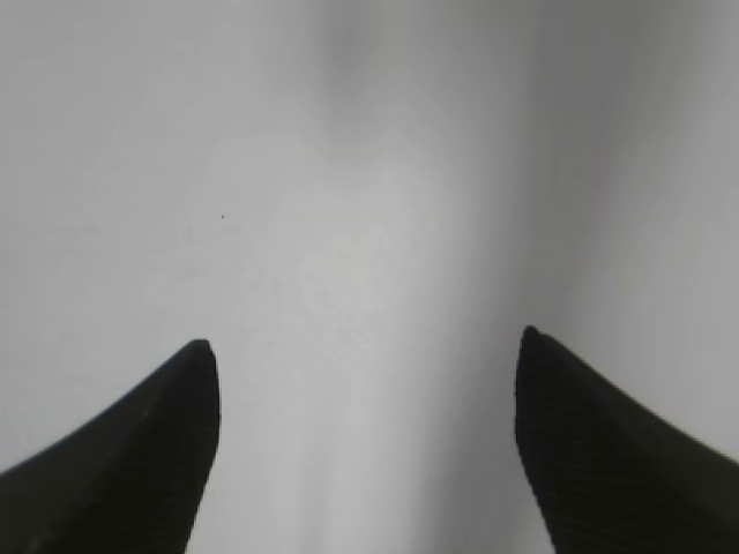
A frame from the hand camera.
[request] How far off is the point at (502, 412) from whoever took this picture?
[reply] About 25.5 cm.
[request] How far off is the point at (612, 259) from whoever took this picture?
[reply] About 22.8 cm.
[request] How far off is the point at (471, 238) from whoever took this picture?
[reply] About 23.1 cm.
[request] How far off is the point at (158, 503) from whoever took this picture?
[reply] About 8.9 cm.
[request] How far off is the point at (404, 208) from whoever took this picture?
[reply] About 22.9 cm.
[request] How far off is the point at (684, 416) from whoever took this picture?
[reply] About 24.7 cm.
